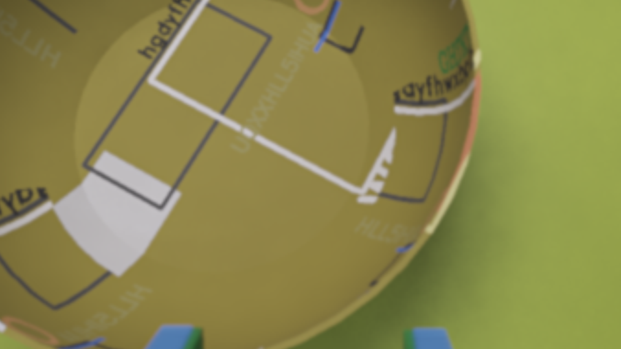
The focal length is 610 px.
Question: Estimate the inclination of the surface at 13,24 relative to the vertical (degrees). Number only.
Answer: 29

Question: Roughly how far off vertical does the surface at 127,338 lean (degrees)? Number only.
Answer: 18

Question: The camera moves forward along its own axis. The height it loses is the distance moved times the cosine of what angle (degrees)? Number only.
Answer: 14

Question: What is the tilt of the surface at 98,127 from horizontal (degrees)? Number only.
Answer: 0

